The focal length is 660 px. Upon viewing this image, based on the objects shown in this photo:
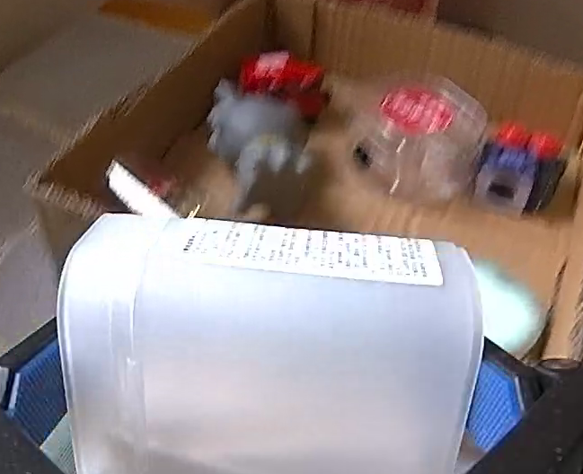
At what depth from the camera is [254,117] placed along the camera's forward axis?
0.36m

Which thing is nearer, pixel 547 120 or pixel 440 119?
pixel 440 119

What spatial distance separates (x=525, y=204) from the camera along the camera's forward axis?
1.209 ft

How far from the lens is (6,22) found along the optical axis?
53.3 cm

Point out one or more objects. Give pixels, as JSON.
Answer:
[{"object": "white translucent container", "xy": [271, 364]}]

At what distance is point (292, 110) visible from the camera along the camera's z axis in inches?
14.65

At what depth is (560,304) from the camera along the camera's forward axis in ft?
0.98

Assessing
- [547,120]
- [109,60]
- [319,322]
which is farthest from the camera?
[109,60]

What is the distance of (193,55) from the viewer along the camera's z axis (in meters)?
0.39

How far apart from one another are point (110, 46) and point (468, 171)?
304mm

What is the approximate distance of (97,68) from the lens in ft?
1.59

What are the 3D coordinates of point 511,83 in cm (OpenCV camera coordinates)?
(14.5, -9.8, 41.5)

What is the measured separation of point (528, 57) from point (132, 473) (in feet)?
1.23

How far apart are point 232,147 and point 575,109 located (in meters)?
0.23

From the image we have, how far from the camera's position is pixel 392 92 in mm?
393

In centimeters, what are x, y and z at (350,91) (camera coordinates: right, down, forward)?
(4.2, -10.1, 45.9)

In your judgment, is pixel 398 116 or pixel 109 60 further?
pixel 109 60
